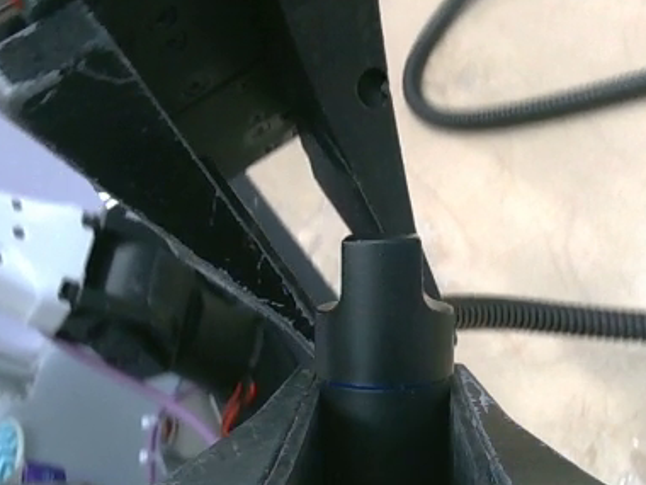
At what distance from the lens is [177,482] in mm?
83

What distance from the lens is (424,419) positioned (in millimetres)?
113

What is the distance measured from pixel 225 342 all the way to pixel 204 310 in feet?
0.09

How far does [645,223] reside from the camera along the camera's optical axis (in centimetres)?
33.6

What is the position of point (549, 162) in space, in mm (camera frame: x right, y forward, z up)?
(138, 400, 49)

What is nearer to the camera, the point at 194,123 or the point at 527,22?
the point at 194,123

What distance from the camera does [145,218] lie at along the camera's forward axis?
14.0 cm

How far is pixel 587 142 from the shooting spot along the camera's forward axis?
1.273 feet

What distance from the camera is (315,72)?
0.14 metres

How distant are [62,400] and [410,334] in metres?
0.64

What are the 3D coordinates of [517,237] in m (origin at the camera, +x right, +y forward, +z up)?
(0.116, 0.390, 0.003)

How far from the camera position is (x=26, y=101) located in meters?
0.11

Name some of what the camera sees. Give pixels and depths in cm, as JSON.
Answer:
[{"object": "black cylindrical fitting", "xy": [383, 441], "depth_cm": 11.2}]

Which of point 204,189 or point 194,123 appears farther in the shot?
point 194,123

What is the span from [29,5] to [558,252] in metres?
0.31

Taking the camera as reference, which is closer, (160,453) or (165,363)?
(165,363)

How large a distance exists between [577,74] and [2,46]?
1.250 ft

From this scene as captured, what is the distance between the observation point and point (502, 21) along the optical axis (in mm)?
495
